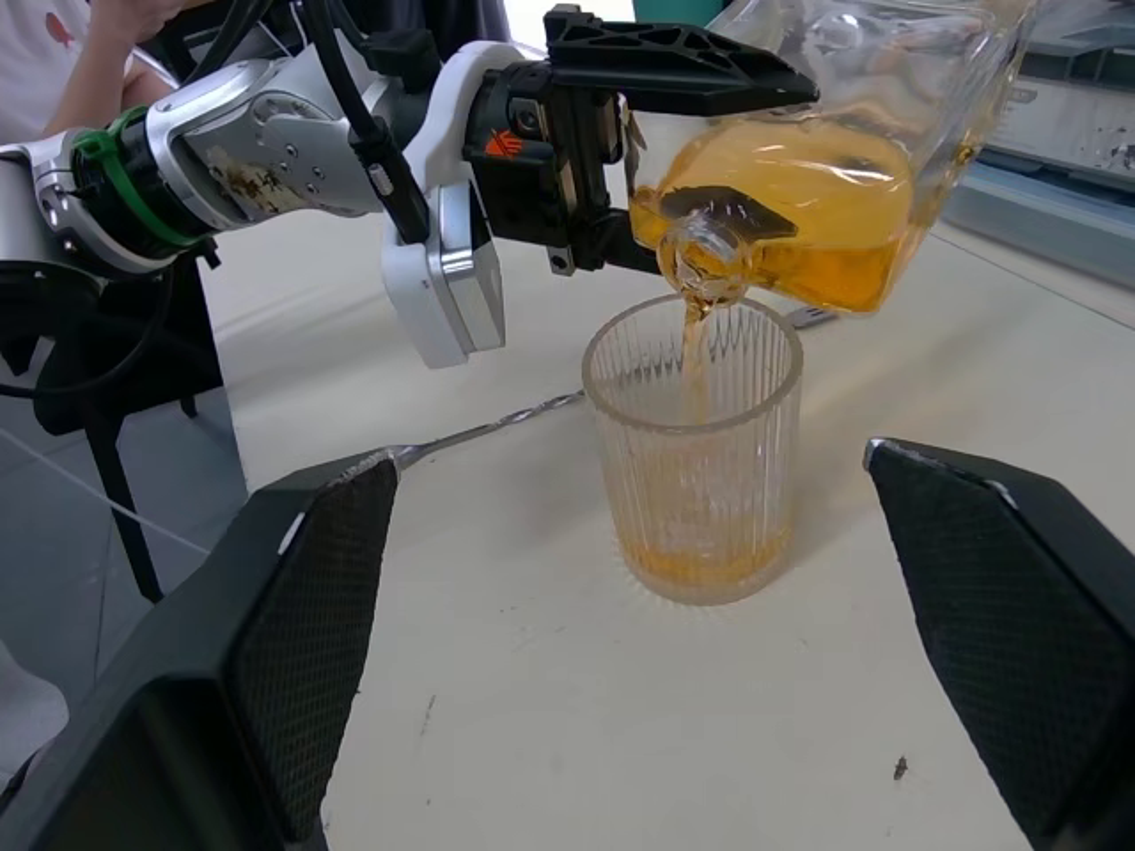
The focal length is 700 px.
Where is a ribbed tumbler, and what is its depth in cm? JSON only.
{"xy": [696, 444], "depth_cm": 19.8}
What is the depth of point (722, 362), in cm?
24.6
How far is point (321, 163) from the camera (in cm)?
26.1
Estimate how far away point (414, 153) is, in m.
0.209
